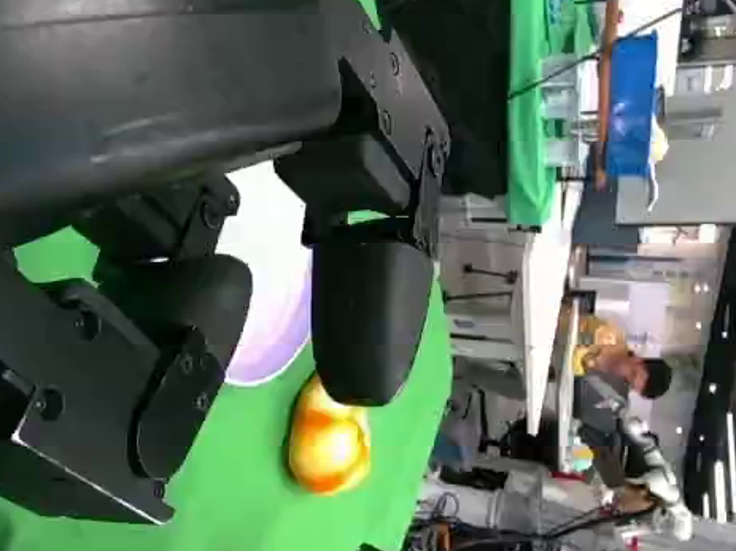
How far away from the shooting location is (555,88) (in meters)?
1.01

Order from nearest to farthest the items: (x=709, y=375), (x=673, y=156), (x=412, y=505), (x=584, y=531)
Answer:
(x=412, y=505)
(x=673, y=156)
(x=584, y=531)
(x=709, y=375)

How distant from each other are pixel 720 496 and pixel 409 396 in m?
5.34

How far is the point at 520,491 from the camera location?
2693 millimetres

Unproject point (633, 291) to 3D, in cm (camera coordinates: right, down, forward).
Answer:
(235.7, 14.4, 560.7)

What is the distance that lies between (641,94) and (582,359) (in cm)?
203.1

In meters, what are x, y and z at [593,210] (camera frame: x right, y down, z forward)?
(0.647, -0.187, 1.819)

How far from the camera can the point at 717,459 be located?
5158 mm

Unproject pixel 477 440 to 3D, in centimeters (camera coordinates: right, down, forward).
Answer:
(59.6, 90.6, 340.3)

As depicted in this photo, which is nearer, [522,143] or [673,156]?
[522,143]

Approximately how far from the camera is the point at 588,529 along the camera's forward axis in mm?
2632

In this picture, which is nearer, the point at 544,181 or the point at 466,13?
the point at 466,13

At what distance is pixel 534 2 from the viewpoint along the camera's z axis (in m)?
0.92

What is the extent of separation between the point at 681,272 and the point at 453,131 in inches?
201.02

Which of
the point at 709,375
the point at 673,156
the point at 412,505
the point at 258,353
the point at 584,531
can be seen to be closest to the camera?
the point at 258,353

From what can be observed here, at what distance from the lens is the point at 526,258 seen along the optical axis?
1244mm

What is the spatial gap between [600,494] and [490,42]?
2356 millimetres

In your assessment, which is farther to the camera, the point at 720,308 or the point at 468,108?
the point at 720,308

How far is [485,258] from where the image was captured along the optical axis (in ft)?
14.36

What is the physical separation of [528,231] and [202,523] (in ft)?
3.03

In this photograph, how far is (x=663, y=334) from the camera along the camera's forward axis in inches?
215.71

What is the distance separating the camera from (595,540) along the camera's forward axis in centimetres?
264.9

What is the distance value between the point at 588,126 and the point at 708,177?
1.521 ft
